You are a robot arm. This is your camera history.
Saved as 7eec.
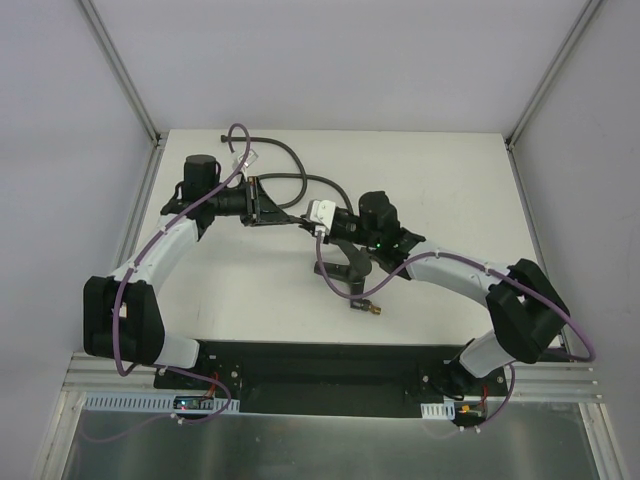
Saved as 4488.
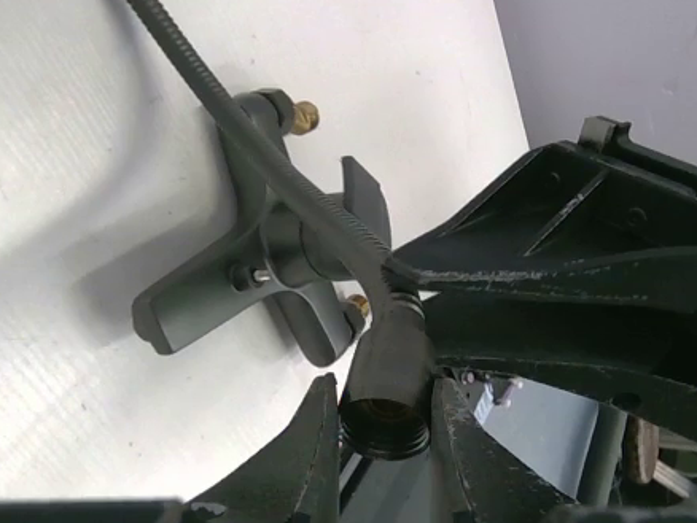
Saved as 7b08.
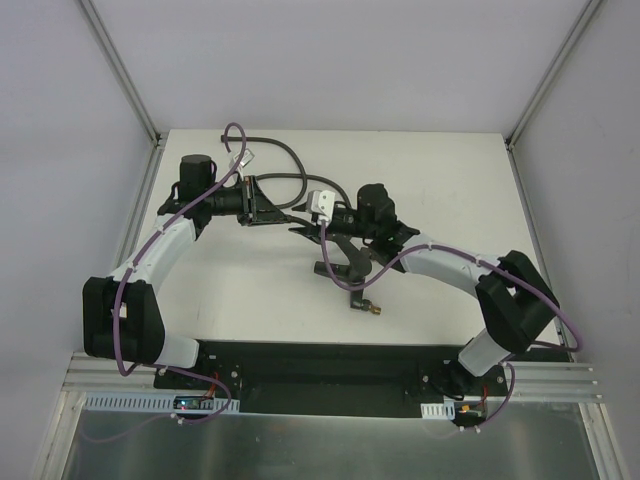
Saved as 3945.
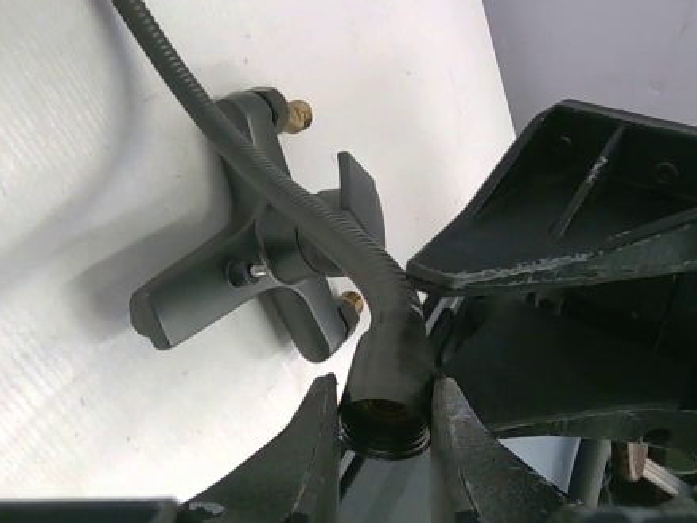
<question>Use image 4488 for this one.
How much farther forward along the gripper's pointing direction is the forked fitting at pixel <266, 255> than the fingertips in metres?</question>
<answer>0.164 m.</answer>
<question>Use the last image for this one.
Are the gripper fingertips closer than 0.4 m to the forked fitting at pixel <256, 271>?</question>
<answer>Yes.</answer>
